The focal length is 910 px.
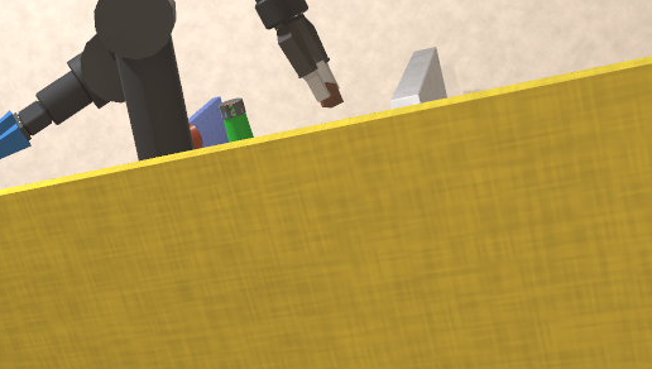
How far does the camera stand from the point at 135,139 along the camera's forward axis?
1.304 metres

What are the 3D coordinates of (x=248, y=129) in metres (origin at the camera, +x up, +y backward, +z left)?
(0.067, -1.102, 0.095)

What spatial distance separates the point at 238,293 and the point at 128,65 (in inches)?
25.67

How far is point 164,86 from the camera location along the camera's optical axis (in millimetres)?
1273

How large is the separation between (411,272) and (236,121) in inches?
18.99

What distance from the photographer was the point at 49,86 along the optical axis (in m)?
1.315

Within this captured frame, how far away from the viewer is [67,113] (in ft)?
4.329

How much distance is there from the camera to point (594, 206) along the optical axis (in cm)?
62.2

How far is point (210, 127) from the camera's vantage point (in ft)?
6.812

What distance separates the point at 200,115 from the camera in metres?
2.028

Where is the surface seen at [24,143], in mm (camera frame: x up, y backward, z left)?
(59, -1263, 428)

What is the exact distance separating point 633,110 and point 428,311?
0.199 metres

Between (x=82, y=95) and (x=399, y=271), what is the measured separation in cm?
79.6

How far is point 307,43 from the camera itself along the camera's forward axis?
4.409ft

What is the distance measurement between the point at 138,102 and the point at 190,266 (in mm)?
627

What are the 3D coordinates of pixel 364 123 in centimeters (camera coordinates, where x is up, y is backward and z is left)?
(4.2, -63.1, -2.6)

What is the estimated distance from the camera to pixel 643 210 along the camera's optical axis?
0.617m
